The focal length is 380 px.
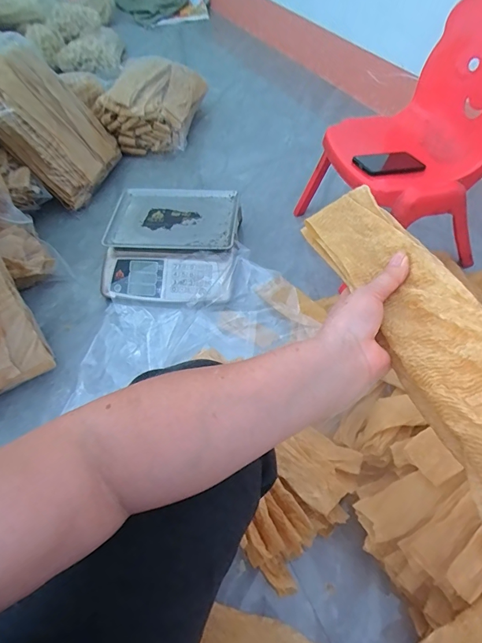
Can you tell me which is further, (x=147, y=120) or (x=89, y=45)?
(x=89, y=45)

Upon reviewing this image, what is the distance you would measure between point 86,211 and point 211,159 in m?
0.462

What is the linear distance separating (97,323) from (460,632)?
0.899 meters

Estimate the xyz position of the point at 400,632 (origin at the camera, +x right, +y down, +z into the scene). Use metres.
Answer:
(0.245, 0.477, 0.588)

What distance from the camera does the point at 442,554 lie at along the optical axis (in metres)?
0.542

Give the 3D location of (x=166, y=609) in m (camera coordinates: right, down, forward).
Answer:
(-0.063, 0.244, 0.324)

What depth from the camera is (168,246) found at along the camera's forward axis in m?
0.988

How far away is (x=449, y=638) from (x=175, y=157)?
1437 mm

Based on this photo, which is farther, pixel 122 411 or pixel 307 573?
pixel 307 573

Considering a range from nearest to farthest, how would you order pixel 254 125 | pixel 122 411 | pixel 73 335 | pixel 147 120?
pixel 122 411, pixel 73 335, pixel 147 120, pixel 254 125

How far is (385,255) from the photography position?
38.0 cm

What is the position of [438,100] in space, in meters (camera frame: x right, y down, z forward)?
(0.477, -0.533, 0.923)

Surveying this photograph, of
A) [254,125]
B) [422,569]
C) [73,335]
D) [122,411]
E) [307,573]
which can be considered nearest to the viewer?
[122,411]

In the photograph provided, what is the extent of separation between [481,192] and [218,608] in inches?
52.84

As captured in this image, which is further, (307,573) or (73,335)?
(73,335)

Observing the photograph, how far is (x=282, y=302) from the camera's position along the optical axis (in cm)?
88.7

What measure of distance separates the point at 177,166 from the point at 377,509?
121.3 cm

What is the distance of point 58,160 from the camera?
1123 mm

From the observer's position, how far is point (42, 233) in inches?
46.33

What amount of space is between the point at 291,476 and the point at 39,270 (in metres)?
0.819

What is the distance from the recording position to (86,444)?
26.3cm

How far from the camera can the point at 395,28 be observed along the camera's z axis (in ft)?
4.499

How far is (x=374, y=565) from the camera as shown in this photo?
0.636 meters
